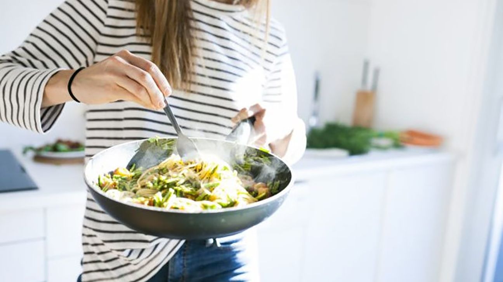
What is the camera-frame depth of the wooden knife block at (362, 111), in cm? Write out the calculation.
Edges: (367, 89), (361, 126)
Physical size across the view ≈ 17.4 cm
Apparent size = √((367 - 361)² + (126 - 89)²) = 37 px
Focal length ≈ 500 px
Depth = focal length × physical size / apparent size = 500 × 17.4 / 37 = 235.1 cm
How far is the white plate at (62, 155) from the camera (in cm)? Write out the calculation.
Edges: (34, 155), (84, 155)
Physical size across the view ≈ 15.5 cm
Apparent size = 84 - 34 = 50 px
Depth = focal length × physical size / apparent size = 500 × 15.5 / 50 = 155.0 cm
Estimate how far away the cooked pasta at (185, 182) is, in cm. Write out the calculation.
Edges: (99, 175), (272, 196)
Physical size across the view ≈ 24.4 cm
Apparent size = √((272 - 99)² + (196 - 175)²) = 174 px
Depth = focal length × physical size / apparent size = 500 × 24.4 / 174 = 70.1 cm
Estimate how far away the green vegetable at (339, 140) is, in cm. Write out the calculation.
Edges: (308, 132), (371, 143)
Physical size across the view ≈ 26.0 cm
Apparent size = √((371 - 308)² + (143 - 132)²) = 64 px
Depth = focal length × physical size / apparent size = 500 × 26.0 / 64 = 203.1 cm
